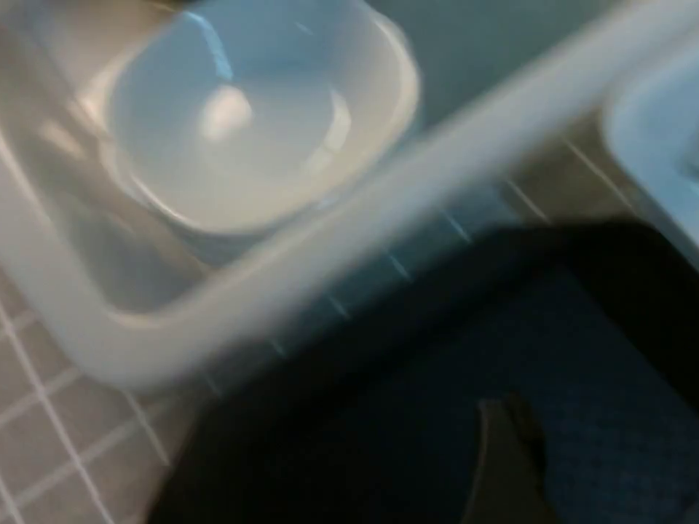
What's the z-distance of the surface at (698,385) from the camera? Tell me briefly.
Roughly 327mm.
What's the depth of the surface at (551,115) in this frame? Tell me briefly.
About 222mm from the camera.
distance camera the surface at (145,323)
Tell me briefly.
Depth: 234mm.
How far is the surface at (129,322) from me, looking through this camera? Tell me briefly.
That's 235mm.
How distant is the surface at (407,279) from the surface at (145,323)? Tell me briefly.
I'd say 171mm.
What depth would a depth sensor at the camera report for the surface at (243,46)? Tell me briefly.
Looks like 308mm.
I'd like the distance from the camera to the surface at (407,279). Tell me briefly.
Around 370mm.
